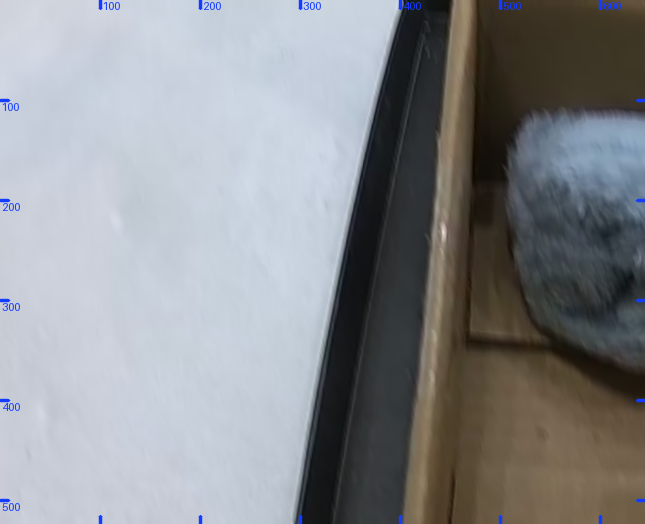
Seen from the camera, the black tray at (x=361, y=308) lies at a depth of 23.4 cm.
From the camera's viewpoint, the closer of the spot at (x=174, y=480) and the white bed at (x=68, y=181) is the spot at (x=174, y=480).
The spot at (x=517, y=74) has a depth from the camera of 20.4 cm.
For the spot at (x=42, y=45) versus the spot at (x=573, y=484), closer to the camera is the spot at (x=573, y=484).
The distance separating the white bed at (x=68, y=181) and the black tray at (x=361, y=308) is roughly 17.1 cm.
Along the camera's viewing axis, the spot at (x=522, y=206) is 19.0 cm out.
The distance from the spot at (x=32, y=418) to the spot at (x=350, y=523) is 13.6 cm.
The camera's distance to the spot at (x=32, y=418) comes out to 24.8 cm.
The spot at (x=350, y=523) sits 20.2 cm from the camera.
